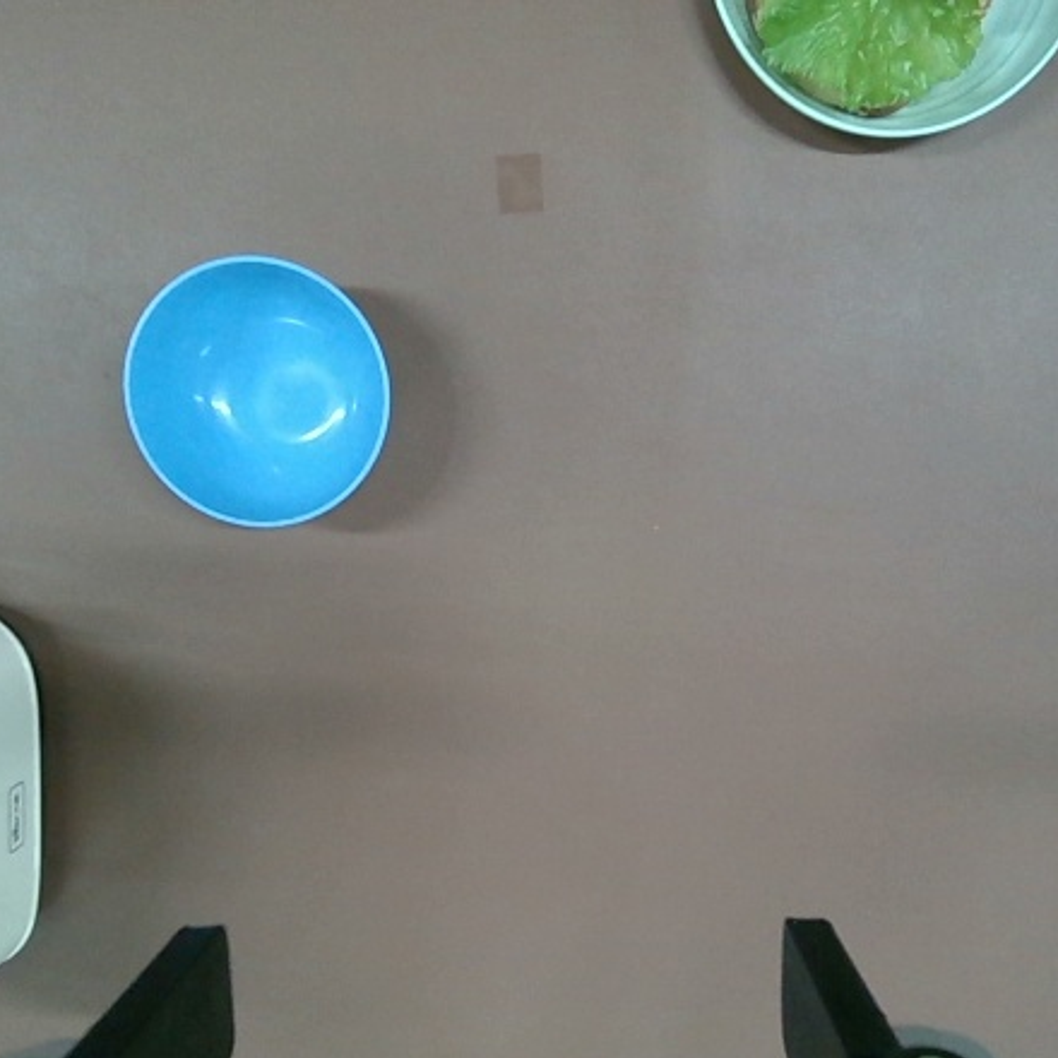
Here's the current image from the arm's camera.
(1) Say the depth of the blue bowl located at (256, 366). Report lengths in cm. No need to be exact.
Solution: 50
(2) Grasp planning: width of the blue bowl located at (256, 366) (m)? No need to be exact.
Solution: 0.13
